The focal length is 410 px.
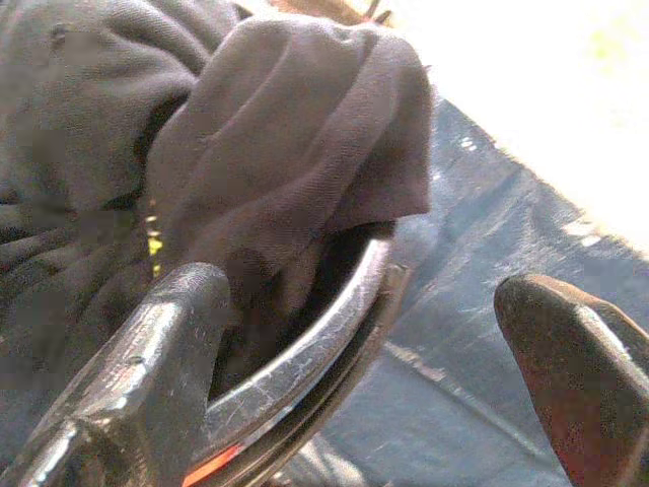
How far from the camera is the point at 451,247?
1.150 feet

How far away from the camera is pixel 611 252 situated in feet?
0.986

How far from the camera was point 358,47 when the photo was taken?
15.2 centimetres

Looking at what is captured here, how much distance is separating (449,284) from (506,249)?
6.0cm

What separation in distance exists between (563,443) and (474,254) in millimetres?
286

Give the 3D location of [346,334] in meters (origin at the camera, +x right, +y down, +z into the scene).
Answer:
(0.006, 0.031, 0.141)

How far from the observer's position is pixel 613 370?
6.1cm

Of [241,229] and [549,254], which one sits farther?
[549,254]

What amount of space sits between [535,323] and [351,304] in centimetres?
6.7

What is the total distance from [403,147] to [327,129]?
0.029 meters

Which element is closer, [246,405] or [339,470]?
[246,405]

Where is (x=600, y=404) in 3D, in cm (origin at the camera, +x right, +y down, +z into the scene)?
(4.2, 2.5, 6.3)

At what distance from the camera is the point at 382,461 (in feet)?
1.709

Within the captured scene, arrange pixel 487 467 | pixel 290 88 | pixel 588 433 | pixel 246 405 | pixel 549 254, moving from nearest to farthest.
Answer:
pixel 588 433 < pixel 246 405 < pixel 290 88 < pixel 549 254 < pixel 487 467

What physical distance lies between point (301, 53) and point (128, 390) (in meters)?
0.131

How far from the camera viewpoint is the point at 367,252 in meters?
0.128

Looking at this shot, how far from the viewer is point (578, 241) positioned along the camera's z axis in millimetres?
305

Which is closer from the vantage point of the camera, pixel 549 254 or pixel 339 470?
pixel 549 254

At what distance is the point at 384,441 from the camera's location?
50.1 centimetres

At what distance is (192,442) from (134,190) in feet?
0.475

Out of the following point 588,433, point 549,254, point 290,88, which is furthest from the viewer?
point 549,254

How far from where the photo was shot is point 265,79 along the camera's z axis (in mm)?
148

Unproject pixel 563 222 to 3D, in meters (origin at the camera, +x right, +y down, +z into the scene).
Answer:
(0.172, -0.015, 0.301)
